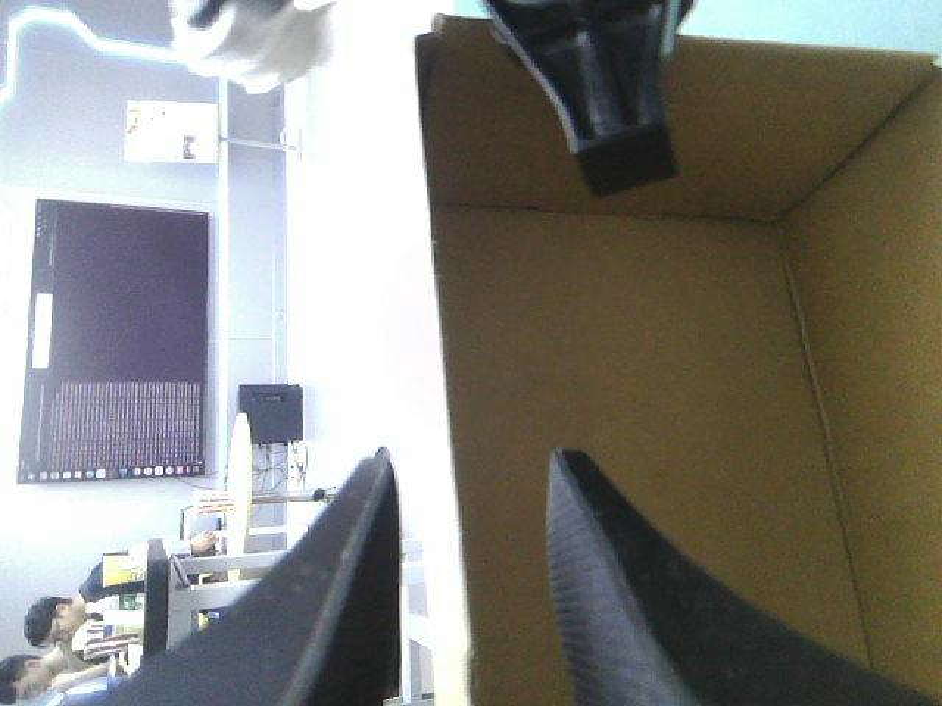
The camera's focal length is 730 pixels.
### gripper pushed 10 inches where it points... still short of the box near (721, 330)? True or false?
False.

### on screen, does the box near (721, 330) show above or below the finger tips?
In the 2D image, the box near (721, 330) is above the finger tips.

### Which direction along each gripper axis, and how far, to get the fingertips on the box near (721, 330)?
Go 4.1 inches right, 1.5 inches down and 6.9 inches forward.

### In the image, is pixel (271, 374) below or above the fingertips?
Pixel (271, 374) appears above the fingertips in the image.

